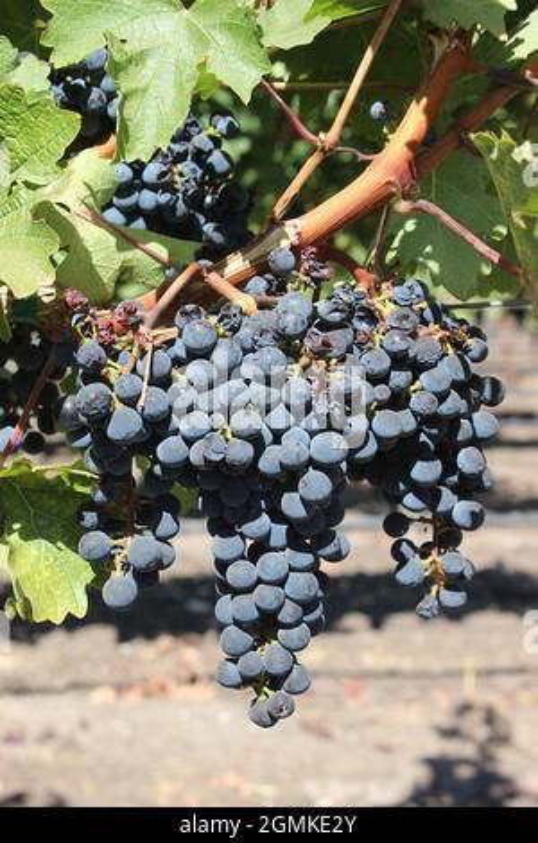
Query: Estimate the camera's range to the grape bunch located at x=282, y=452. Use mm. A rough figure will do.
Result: 651 millimeters
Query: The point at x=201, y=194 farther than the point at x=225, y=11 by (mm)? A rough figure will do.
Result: 116 millimeters
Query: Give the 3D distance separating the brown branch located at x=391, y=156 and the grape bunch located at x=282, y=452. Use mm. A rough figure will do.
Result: 130 millimeters
